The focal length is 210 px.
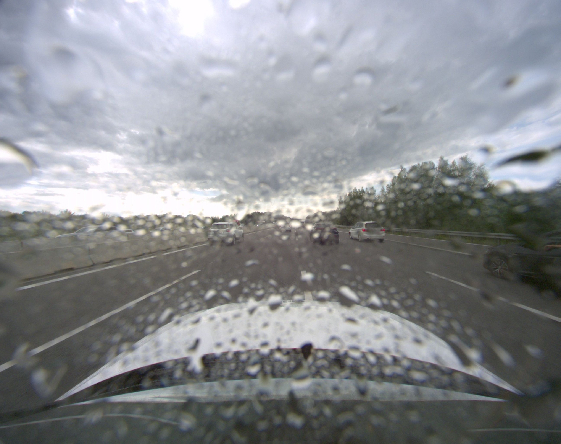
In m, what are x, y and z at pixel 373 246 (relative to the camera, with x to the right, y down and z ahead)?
(6.21, 1.77, 14.65)

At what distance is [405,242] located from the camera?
15.4 m

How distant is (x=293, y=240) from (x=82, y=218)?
82045 millimetres

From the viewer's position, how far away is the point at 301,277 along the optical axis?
5963 millimetres

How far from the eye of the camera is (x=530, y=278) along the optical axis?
4862 mm

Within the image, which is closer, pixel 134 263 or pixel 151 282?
pixel 151 282

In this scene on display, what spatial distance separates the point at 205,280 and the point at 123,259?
250 inches

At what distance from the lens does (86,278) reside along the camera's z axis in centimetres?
629

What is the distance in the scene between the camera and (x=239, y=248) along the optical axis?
1298 cm

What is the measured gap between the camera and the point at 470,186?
22173 mm

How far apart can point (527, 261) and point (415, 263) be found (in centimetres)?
298

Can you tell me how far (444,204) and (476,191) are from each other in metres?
3.92

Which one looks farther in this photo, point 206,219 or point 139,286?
point 206,219

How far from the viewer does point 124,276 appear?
6.45 m

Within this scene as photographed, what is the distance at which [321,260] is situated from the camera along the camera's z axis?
8.48m

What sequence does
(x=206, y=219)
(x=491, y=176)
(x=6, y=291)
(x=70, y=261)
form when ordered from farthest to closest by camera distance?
(x=491, y=176), (x=206, y=219), (x=70, y=261), (x=6, y=291)

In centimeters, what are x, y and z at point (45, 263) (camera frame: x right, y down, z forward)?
(-775, 137, 683)

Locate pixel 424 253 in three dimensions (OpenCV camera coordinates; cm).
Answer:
(682, 154, 1018)

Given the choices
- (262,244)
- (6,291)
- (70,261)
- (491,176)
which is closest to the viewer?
(6,291)

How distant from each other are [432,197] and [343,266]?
2447 centimetres

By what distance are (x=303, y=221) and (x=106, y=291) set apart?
75.6 m

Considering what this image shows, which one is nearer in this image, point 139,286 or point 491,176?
point 139,286

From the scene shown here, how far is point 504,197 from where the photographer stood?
596 inches
